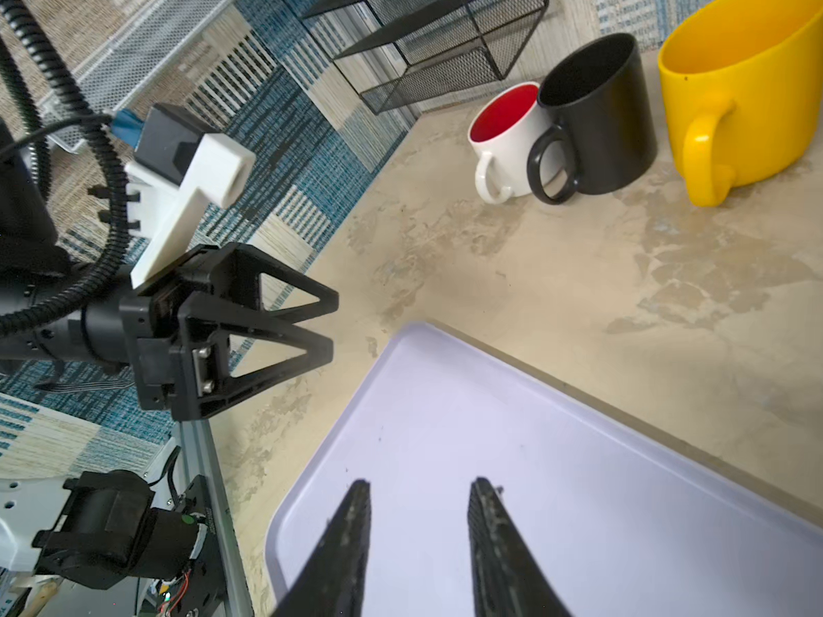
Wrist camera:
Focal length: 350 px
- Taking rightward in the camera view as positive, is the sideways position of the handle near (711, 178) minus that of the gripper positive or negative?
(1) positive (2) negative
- 1
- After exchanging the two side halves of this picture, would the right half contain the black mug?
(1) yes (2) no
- 2
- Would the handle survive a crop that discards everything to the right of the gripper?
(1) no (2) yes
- 1
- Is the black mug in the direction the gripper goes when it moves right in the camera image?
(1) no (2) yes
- 2
